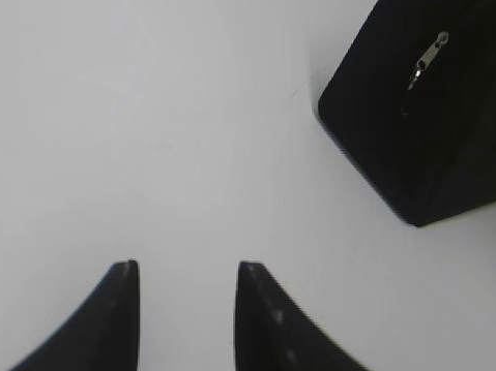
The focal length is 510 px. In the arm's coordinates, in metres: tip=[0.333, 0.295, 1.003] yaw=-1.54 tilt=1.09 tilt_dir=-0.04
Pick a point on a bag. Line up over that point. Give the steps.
Bag: pixel (426, 119)
Spot straight below the gripper: below the picture
Gap right in the picture ≈ 0.190 m
Gap up in the picture ≈ 0.216 m
Picture right, in the arm's axes = (cos(yaw), sin(yaw)) = (cos(-1.54), sin(-1.54)) = (0.031, -1.000)
Picture up, in the arm's axes = (-sin(yaw), cos(yaw)) = (1.000, 0.031)
Move = gap right · picture right + gap up · picture up = 0.190 · (0.031, -1.000) + 0.216 · (1.000, 0.031) = (0.222, -0.183) m
Target = tip + move = (0.333, 0.295) + (0.222, -0.183) = (0.555, 0.112) m
Distance to move = √(0.222² + (-0.183)²) = 0.288 m
Lined up to begin with (within 0.02 m)? 0.288 ≥ 0.02, so no
